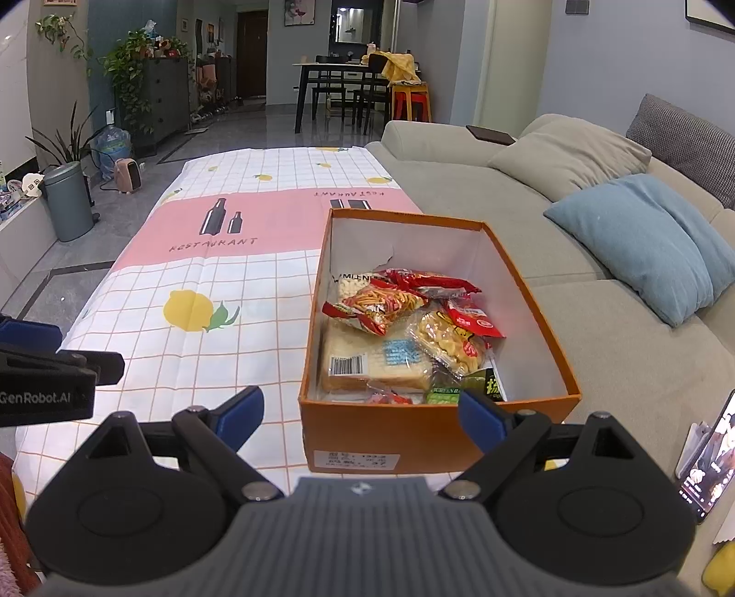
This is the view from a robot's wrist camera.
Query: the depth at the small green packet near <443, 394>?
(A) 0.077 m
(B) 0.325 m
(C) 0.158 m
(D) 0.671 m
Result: (B)
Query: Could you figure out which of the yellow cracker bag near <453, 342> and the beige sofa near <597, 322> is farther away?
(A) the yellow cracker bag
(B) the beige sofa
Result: (B)
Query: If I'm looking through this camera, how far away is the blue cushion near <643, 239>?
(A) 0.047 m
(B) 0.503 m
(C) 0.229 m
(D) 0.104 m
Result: (B)
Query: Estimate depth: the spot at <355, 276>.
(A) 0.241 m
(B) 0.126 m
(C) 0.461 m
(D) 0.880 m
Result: (C)
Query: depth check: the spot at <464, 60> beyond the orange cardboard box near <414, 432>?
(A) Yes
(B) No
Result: (A)
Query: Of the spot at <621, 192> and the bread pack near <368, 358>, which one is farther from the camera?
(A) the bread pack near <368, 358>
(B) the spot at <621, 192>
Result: (B)
